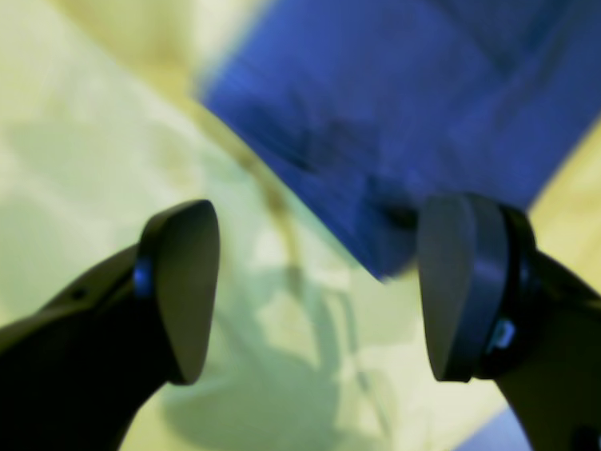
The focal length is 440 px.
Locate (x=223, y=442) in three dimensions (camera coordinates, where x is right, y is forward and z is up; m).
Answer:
(-0.043, 0.240, -0.122)

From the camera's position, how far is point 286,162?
0.183 meters

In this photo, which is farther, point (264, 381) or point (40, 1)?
point (264, 381)

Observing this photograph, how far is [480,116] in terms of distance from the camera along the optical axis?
177 millimetres

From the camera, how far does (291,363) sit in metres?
0.222

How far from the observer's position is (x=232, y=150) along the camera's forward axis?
0.590ft

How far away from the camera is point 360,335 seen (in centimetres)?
21.8

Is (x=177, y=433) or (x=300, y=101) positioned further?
(x=177, y=433)

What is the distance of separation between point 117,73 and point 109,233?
66mm

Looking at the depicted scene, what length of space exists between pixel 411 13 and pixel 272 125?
0.066 metres

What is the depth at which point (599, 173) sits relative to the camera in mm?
187

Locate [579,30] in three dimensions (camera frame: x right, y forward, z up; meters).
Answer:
(0.108, 0.164, 0.075)

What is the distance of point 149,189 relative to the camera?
0.608ft

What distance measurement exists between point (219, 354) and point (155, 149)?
0.104 m

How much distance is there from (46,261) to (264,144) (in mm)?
109

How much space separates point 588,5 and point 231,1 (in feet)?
0.435

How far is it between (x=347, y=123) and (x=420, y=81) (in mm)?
33

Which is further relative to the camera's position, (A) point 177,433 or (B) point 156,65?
(A) point 177,433

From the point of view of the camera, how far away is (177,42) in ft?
0.537

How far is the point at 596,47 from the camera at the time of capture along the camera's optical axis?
0.167m

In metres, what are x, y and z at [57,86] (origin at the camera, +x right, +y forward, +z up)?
(-0.089, 0.168, 0.050)
